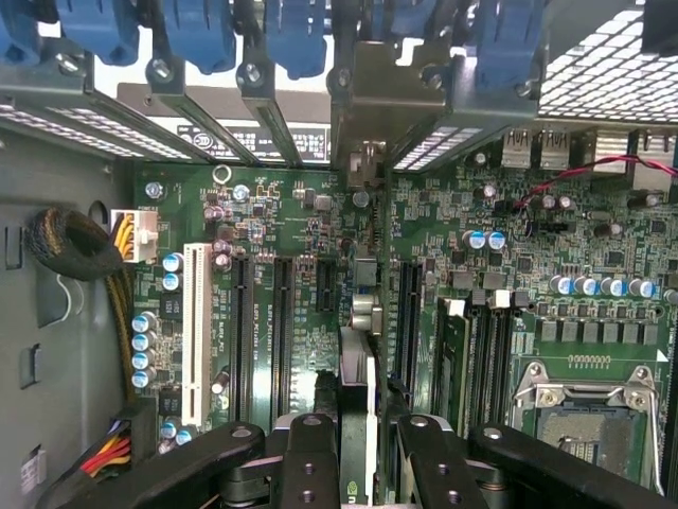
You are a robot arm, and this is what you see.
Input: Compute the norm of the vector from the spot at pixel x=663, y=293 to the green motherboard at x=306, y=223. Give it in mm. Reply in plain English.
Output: Measured point to point, the spot at pixel x=663, y=293 and the green motherboard at x=306, y=223 are 184 mm apart.
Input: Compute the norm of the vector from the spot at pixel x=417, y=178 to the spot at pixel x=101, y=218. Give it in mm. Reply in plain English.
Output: Measured point to point, the spot at pixel x=417, y=178 and the spot at pixel x=101, y=218 are 150 mm apart.
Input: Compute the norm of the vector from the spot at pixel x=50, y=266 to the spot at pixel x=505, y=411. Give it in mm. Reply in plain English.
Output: Measured point to point, the spot at pixel x=50, y=266 and the spot at pixel x=505, y=411 are 211 mm apart.
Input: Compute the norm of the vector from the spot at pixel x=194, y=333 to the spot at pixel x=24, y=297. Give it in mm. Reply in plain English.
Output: Measured point to point, the spot at pixel x=194, y=333 and the spot at pixel x=24, y=297 are 71 mm apart.
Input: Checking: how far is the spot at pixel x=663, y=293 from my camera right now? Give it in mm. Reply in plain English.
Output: By my estimate, the spot at pixel x=663, y=293 is 210 mm from the camera.
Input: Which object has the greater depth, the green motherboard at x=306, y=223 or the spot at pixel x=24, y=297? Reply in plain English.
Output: Seen from the camera, of the green motherboard at x=306, y=223 and the spot at pixel x=24, y=297 the further one is the green motherboard at x=306, y=223.
